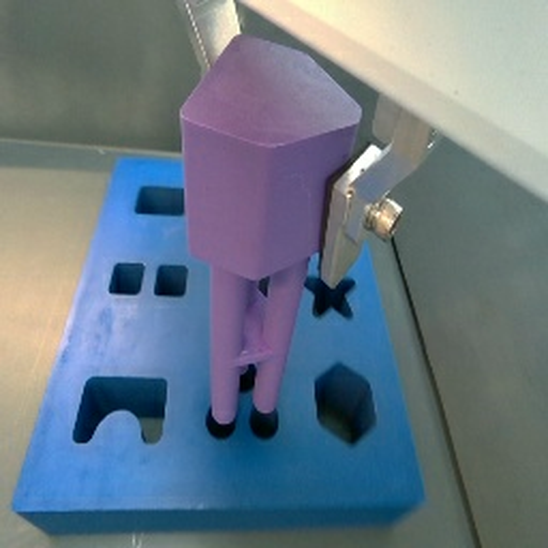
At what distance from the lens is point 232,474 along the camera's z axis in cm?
19.0

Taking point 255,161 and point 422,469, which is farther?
point 422,469

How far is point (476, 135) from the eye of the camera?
6.5cm

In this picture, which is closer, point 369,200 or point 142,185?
point 369,200

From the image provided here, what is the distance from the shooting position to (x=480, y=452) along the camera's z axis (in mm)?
244

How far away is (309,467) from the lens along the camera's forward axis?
19.6 cm

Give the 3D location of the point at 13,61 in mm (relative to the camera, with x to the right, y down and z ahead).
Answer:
(-268, -169, 350)

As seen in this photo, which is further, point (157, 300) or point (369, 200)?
point (157, 300)

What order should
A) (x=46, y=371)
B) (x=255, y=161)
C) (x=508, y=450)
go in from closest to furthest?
(x=255, y=161) → (x=508, y=450) → (x=46, y=371)

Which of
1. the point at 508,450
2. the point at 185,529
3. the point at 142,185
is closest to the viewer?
the point at 185,529

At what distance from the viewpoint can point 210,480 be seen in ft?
0.615

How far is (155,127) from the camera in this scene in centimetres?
39.3

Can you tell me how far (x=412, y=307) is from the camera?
32.8cm

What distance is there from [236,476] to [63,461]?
0.316 feet

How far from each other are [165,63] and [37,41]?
0.424ft

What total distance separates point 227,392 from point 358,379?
101mm

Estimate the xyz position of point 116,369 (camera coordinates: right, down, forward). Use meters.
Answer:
(-0.097, 0.046, 0.213)

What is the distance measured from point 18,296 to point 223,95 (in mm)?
275

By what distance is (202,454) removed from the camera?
0.635ft

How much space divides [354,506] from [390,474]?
28 millimetres

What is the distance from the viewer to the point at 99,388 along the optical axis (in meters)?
0.215

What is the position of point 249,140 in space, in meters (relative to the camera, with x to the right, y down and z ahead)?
(-0.005, -0.030, 0.099)

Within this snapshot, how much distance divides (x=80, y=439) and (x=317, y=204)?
17.8cm
